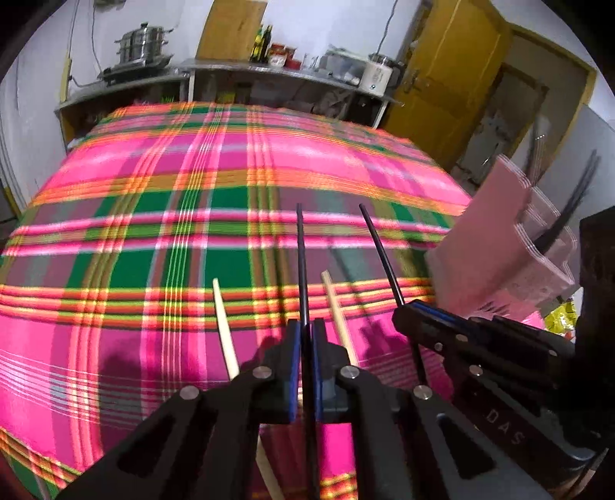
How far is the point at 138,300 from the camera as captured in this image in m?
0.130

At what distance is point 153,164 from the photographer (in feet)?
0.707

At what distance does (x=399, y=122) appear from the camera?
122.1 cm

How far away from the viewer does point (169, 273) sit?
0.149 m

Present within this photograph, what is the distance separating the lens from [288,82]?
1103mm

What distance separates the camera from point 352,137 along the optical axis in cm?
40.3

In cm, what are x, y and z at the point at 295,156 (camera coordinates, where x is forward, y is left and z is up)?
(27.7, 1.1, 13.6)

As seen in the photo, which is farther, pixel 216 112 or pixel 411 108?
pixel 411 108

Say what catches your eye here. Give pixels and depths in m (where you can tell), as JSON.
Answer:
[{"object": "plaid tablecloth", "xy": [154, 215], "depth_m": 0.174}, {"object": "pink utensil holder", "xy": [511, 245]}, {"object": "black chopstick", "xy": [302, 261]}]

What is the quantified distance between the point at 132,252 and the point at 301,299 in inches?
5.39

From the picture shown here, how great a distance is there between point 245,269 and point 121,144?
29.0 cm

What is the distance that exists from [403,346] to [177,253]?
18.4 cm

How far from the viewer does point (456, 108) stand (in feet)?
3.830

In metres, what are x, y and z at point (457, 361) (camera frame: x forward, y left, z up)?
(0.085, -0.071, -0.044)

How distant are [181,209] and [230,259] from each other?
0.071 metres

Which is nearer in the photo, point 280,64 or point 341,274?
point 341,274

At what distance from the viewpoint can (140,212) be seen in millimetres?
172
